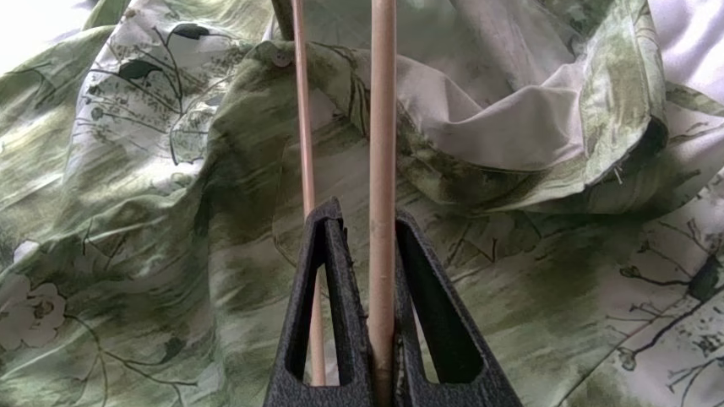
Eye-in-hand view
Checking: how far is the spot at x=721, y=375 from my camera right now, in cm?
23.1 centimetres
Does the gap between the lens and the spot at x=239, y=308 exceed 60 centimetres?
no
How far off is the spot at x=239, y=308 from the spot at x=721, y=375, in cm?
21.8 centimetres
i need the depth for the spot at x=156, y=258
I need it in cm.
29.1 centimetres
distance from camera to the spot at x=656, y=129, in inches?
9.2 inches
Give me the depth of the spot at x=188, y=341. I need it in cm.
28.8 centimetres
